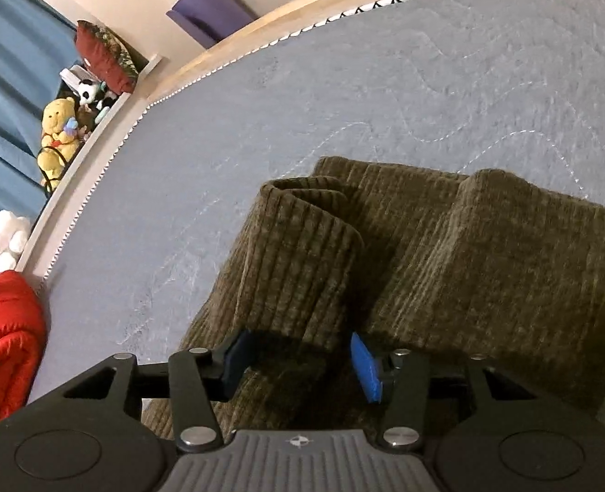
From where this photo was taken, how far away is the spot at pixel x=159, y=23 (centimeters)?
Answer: 123.5 centimeters
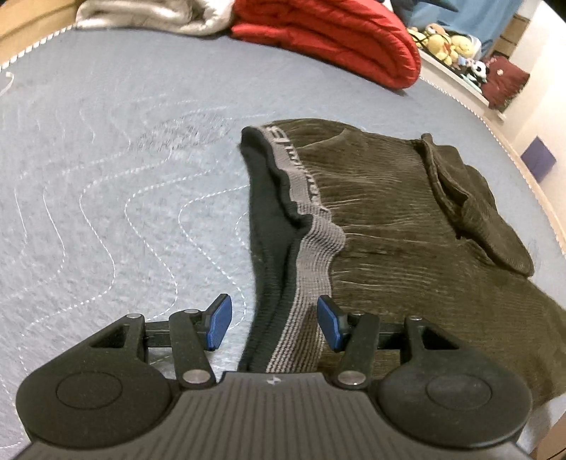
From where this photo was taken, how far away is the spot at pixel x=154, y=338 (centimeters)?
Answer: 8.9 centimeters
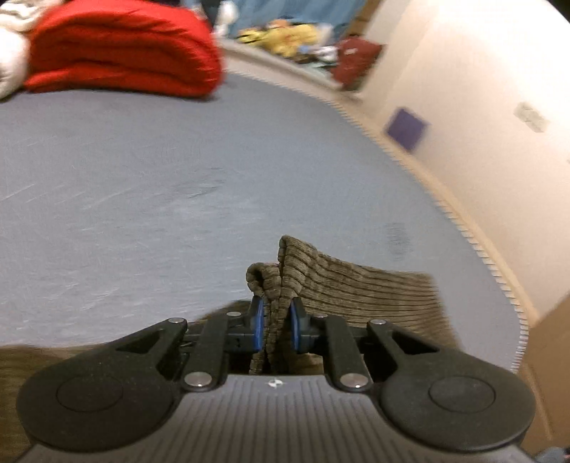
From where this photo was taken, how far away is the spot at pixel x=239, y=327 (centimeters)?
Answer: 10.1 centimeters
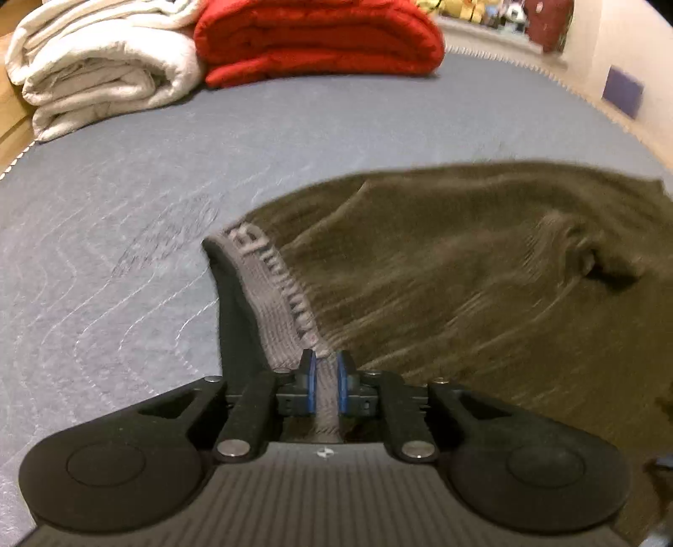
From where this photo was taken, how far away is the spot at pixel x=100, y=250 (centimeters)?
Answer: 27.8 centimeters
